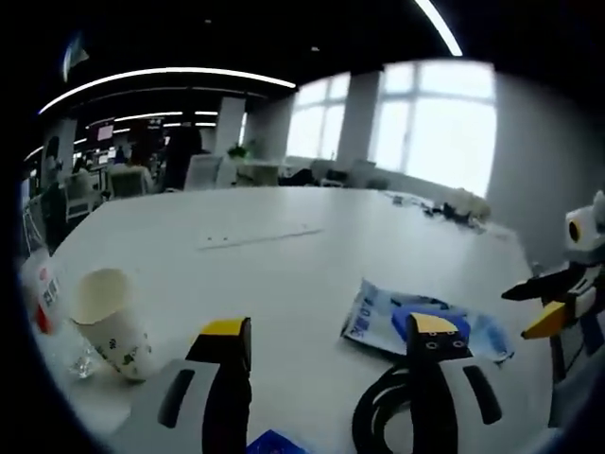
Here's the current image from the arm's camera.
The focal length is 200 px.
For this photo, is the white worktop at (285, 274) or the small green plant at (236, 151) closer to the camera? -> The white worktop.
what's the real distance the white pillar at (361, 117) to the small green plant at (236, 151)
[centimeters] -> About 217.5 centimeters.
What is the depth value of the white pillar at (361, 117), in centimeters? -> About 272.3 centimeters.
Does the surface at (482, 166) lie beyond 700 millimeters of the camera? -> Yep.
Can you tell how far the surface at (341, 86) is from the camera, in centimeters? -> About 288.9 centimeters.
